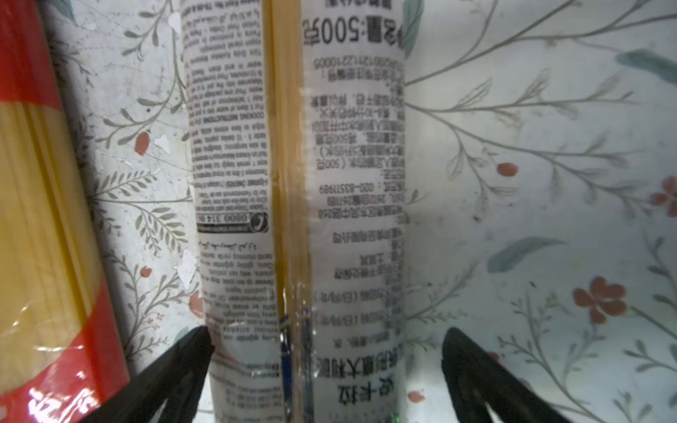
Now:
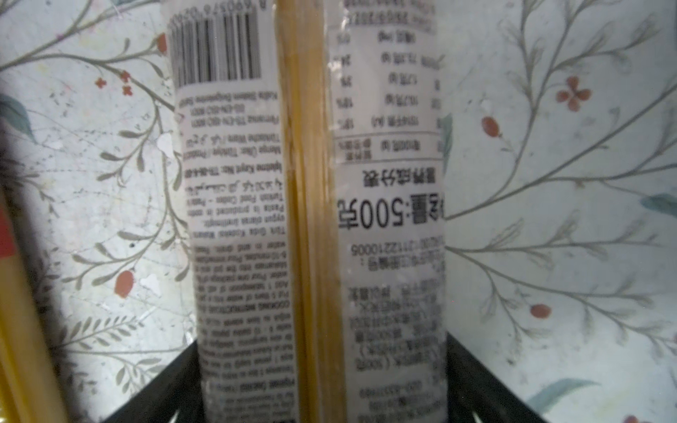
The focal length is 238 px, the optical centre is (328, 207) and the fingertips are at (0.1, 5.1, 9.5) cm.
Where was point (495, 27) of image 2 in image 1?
out of view
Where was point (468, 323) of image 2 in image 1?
[436, 180]
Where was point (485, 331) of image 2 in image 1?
[452, 188]
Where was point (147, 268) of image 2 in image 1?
[159, 130]
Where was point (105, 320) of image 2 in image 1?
[127, 174]
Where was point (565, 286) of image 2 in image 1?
[533, 145]
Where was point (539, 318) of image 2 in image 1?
[506, 176]
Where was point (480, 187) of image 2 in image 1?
[449, 49]
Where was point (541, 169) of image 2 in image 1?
[511, 29]
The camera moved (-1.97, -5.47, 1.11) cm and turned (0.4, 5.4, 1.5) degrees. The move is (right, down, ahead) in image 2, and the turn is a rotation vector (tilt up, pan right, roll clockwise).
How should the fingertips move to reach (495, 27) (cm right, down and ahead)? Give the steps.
Match in image 1: out of view, so can't triangulate
Depth by eye ≈ 8.9 cm
Right of the camera ≈ 6.3 cm
Down from the camera ≈ -6.3 cm
Offset = (right, down, depth) - fingertips = (6.3, -6.3, 8.9) - (0.1, 5.1, 9.5) = (6.2, -11.4, -0.6) cm
Is that point where the fingertips would close? no
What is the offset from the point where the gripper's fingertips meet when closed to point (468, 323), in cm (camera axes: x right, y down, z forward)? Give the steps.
Match in image 1: (436, 180)
Lens distortion: small
Corrected for the turn = (436, 180) rotated by (-0.4, -5.4, -1.5) degrees = (409, 180)
Parallax in y = 180 - 323 = -143 px
Pixels from centre = 180 - 207 = -27 px
Depth = (focal length · move down - pixels from centre · move ahead) / parallax = (238 · (-5.47) - (-27) · 1.11) / (-143) = (-1301.86 - (-29.97)) / (-143) = -1271.89 / (-143) = 8.9 cm
Right of the camera ≈ 5.3 cm
Down from the camera ≈ 4.0 cm
Offset = (right, down, depth) - fingertips = (5.3, 4.0, 8.9) - (0.1, 5.1, 9.5) = (5.2, -1.1, -0.6) cm
Is that point where the fingertips would close? no
